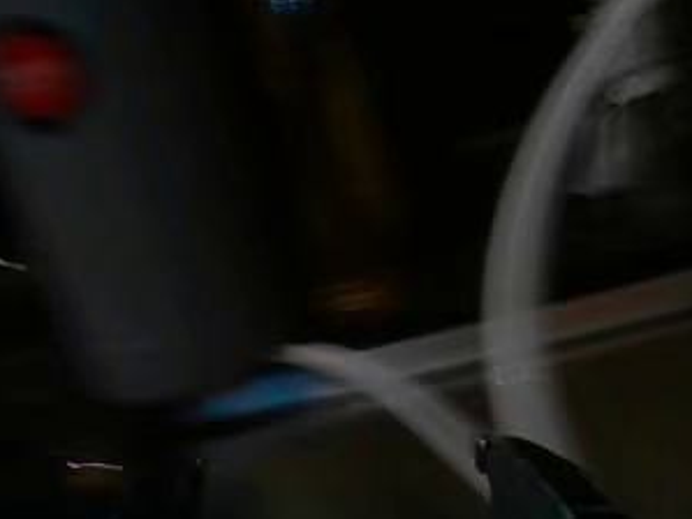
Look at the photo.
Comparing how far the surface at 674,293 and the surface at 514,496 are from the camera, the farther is the surface at 674,293.
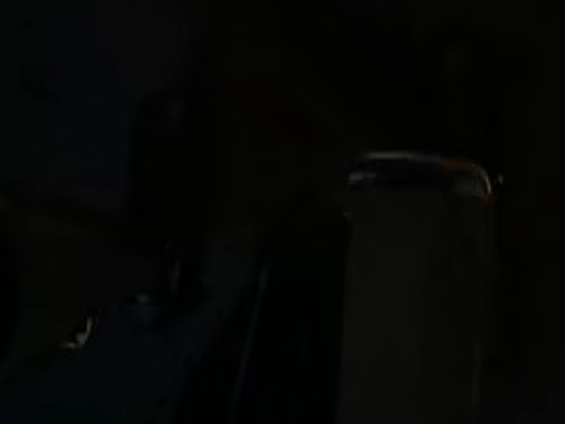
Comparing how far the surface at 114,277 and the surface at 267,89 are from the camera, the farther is the surface at 267,89.
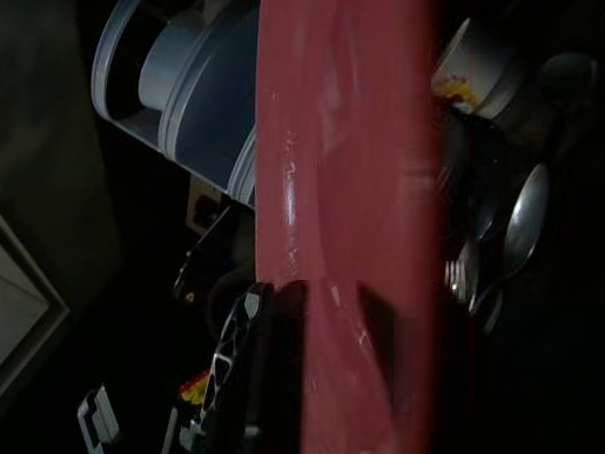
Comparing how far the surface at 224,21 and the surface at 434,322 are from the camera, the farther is the surface at 224,21.
